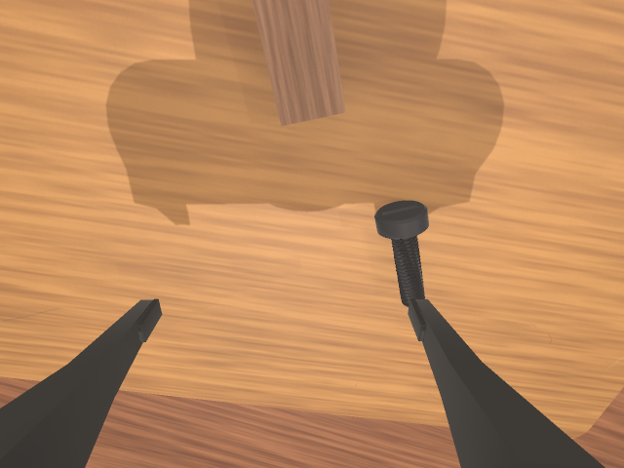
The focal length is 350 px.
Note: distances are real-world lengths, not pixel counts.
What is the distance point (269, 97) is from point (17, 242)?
14.4 centimetres

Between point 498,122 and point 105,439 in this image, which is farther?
point 105,439

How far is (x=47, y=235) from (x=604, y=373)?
323mm

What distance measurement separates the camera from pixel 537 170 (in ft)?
0.513

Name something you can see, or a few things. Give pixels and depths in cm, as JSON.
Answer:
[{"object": "block", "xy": [300, 58], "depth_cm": 12.4}, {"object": "bolt", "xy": [406, 252], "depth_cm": 15.6}]

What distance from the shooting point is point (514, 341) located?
0.201 meters

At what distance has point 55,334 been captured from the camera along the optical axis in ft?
0.647

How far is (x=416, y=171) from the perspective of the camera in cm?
15.6

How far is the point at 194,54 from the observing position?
0.135 m

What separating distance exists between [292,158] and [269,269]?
0.059 meters

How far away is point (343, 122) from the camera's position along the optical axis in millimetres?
147

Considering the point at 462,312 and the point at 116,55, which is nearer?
the point at 116,55

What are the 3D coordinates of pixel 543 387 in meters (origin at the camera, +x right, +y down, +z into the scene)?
(0.145, 0.096, 0.218)

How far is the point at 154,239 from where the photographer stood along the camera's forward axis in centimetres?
17.1

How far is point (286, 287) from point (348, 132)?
3.34 inches

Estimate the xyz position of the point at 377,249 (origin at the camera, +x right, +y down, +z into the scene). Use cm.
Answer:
(3.3, 0.8, 17.4)

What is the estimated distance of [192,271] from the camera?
179mm

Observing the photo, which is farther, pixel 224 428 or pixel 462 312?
pixel 224 428
